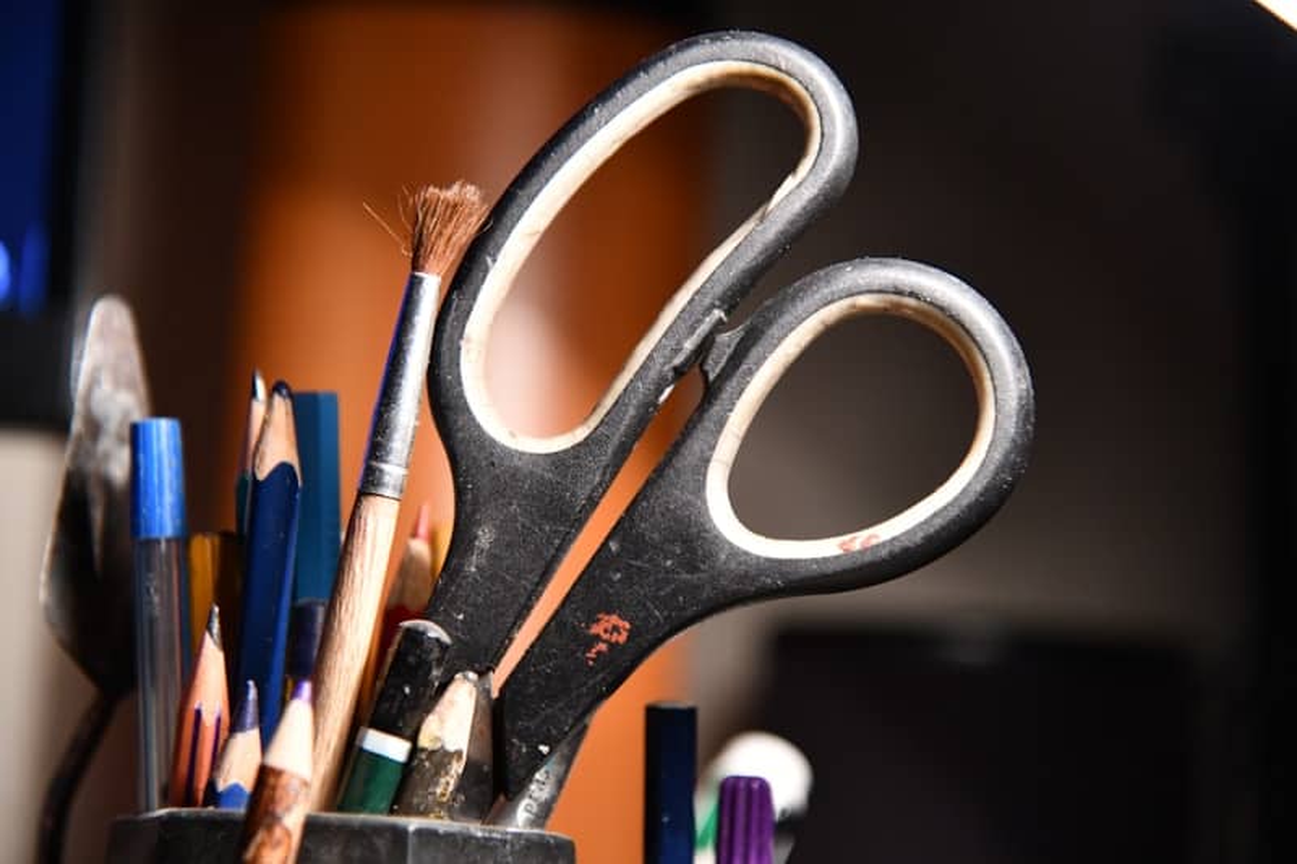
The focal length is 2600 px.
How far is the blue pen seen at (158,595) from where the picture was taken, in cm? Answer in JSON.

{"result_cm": 38.9}

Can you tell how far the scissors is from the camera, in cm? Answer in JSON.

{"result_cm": 36.7}

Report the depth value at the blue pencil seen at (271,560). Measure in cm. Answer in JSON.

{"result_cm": 37.7}

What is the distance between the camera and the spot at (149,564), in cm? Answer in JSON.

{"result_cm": 38.9}

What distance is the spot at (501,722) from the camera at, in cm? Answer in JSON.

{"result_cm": 36.0}

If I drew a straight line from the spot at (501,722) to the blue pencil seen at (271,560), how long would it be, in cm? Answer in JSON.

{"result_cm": 4.4}

